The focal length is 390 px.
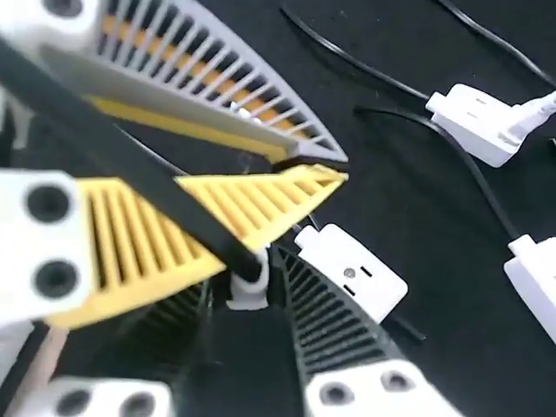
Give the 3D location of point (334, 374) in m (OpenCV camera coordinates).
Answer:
(0.012, 0.034, 0.079)

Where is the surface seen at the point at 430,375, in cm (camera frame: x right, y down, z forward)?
(7.6, 8.3, 19.1)

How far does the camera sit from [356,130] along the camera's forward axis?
0.245 meters

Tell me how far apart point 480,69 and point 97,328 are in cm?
28.2

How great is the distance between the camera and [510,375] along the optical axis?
0.191 metres

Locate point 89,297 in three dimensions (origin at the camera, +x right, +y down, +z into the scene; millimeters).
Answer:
(-29, 15, 63)

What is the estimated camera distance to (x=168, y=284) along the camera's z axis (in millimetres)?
71

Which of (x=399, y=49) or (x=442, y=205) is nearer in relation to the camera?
(x=442, y=205)

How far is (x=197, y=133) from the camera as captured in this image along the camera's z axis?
3.60 inches

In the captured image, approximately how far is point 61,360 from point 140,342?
5.46 inches

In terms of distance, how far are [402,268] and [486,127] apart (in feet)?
0.309

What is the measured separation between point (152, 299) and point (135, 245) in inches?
0.40

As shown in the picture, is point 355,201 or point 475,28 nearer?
point 355,201

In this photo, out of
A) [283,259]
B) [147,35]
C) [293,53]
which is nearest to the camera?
[147,35]

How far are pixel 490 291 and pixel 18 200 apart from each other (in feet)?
0.716

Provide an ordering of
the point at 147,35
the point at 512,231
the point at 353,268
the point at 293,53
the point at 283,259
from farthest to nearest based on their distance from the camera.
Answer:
the point at 293,53, the point at 512,231, the point at 353,268, the point at 283,259, the point at 147,35

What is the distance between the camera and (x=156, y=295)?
0.227 ft

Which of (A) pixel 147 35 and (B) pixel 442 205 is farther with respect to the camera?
(B) pixel 442 205

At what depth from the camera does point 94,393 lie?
0.070 m

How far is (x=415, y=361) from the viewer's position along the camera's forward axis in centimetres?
19.3

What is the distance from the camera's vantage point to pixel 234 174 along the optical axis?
233mm

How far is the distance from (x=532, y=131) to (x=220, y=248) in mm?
250

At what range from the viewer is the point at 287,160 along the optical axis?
9.7cm
